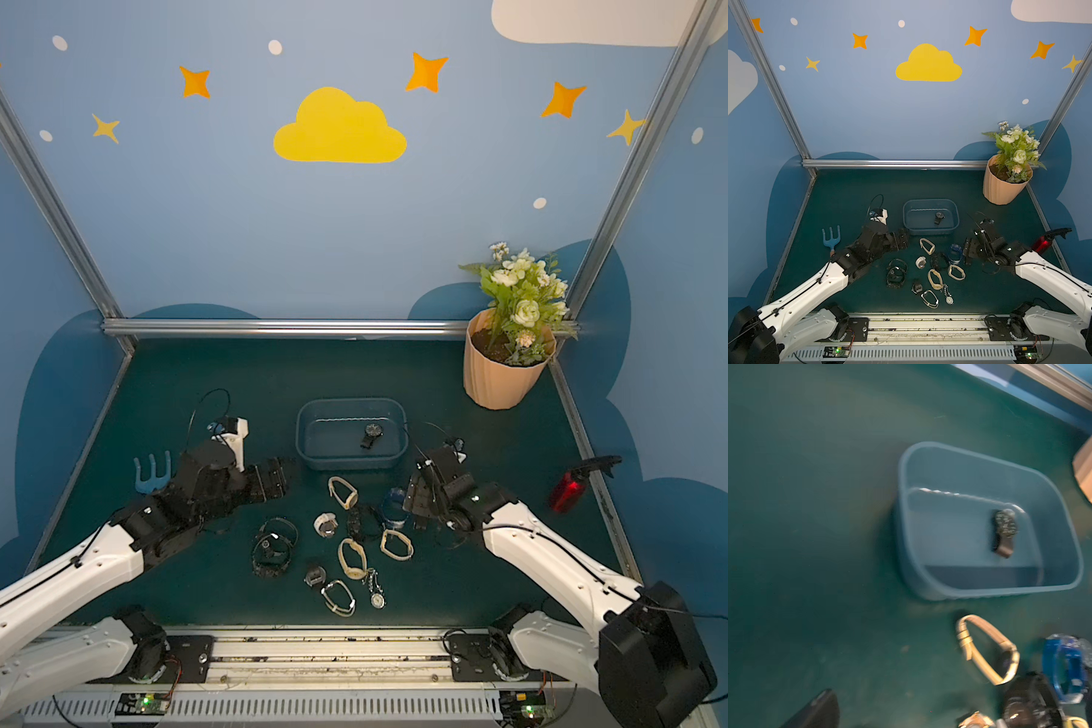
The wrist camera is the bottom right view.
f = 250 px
Find the distance between the point at 765,484 and the camera. Roughly is fine. Say it as you would aloud.
Answer: twenty-seven centimetres
So how far away from us is the point at 793,387 in this picture? Roughly is fine. Say it as you would aloud.
Answer: thirty-one centimetres
Depth of the point at 1035,621 from the viewer? Roughly is fine. Say it as you would aloud.
Answer: thirty-one centimetres
distance from camera to the black watch at pixel 1004,533? Roughly is fine. Say it as you would aloud.
Answer: thirty-one centimetres
Estimate the camera's range to the point at 752,464. Roughly is fine. Say it as you would aloud.
Answer: twenty-seven centimetres
depth from camera for the point at 950,371
Roughly is fine. Say it as you would aloud.
Answer: forty-three centimetres
Checking: how far is the point at 922,622 from my camera right now? Roughly is fine. Say it as you would aloud.
Answer: twenty-six centimetres
40 centimetres: is the point at 821,480 farther than that from the camera? (yes/no)
Answer: no
